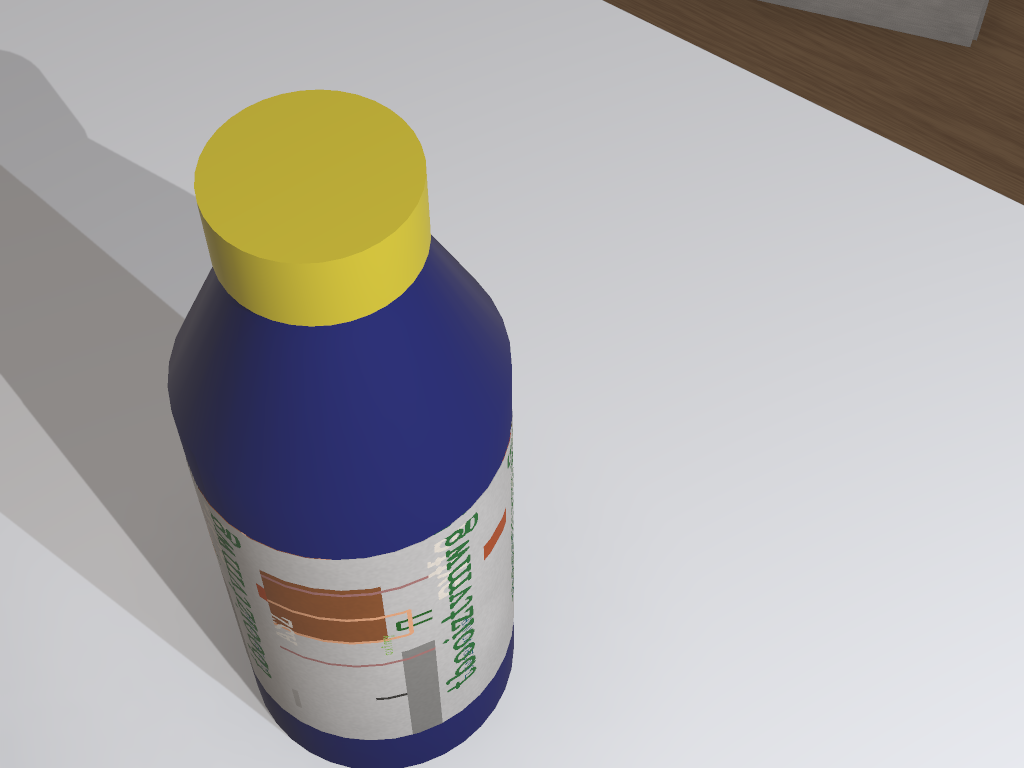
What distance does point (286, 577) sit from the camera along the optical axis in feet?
0.827

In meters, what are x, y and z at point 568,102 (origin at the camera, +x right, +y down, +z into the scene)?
(0.014, -0.071, 0.412)

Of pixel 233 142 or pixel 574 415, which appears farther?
pixel 574 415

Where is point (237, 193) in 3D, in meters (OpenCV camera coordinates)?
(-0.035, -0.024, 0.211)

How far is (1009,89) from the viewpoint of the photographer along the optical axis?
1.523m

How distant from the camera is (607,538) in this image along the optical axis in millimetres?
341

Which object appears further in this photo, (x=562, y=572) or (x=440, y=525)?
(x=562, y=572)

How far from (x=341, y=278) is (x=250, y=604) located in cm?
8.3

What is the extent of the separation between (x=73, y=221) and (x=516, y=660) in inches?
6.09

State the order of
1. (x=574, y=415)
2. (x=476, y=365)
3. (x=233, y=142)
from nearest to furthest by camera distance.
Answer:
(x=233, y=142)
(x=476, y=365)
(x=574, y=415)

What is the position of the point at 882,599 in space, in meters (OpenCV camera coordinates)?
(0.075, 0.044, 0.333)

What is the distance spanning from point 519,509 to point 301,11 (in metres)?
0.161

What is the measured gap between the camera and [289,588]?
0.255m

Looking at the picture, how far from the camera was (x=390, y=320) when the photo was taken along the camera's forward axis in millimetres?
221

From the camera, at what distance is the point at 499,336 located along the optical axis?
24.6 centimetres

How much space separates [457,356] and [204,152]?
0.045m

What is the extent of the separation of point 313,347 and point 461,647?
83 mm

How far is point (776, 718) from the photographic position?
12.55 inches

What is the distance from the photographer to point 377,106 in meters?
0.219

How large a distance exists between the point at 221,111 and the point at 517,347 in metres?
0.104

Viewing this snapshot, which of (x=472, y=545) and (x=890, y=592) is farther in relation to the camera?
(x=890, y=592)

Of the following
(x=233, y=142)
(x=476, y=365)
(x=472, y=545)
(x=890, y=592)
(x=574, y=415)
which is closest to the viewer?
(x=233, y=142)

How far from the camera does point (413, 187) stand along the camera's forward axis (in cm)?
21.1
